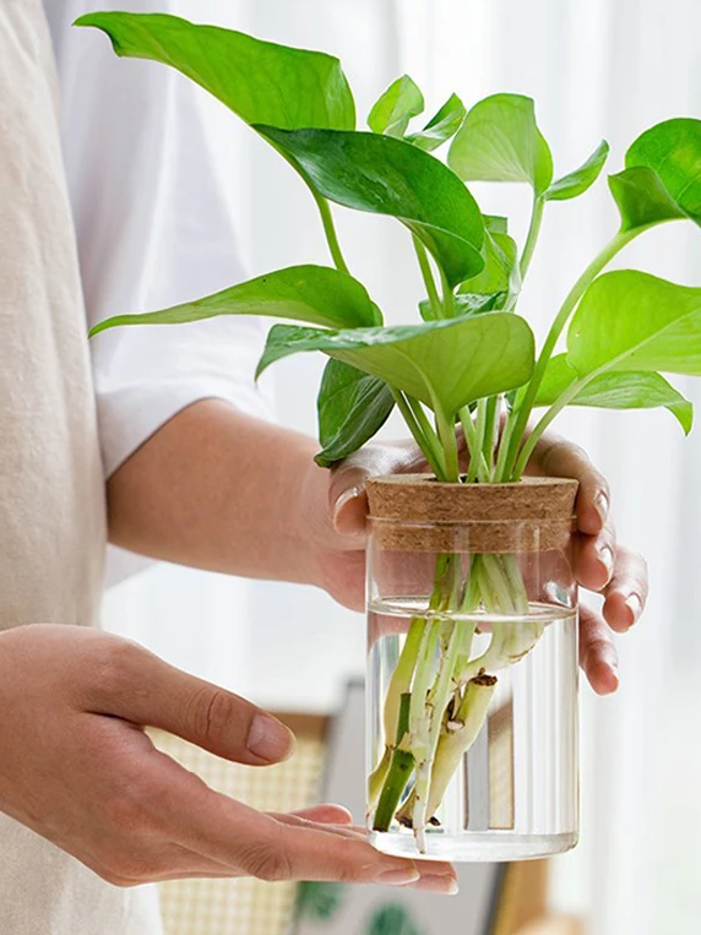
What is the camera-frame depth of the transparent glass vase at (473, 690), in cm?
72.2
